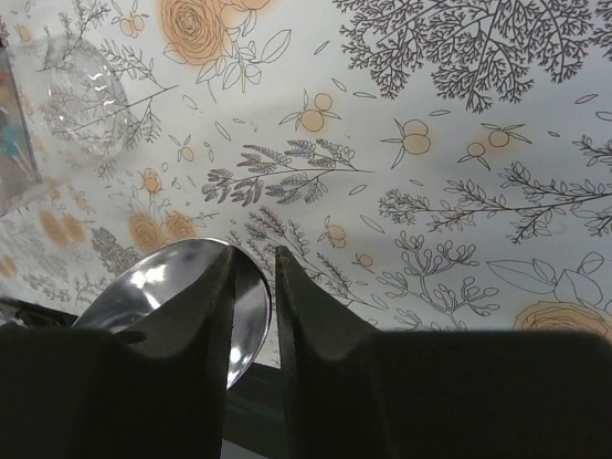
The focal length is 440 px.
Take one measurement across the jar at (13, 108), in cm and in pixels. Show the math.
Real size ≈ 9.4 cm
Edges: (0, 49), (34, 198)
Size in pixels = √((34 - 0)² + (198 - 49)²) = 153 px
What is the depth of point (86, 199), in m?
0.353
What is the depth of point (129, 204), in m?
0.320
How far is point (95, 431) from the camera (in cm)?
3.2
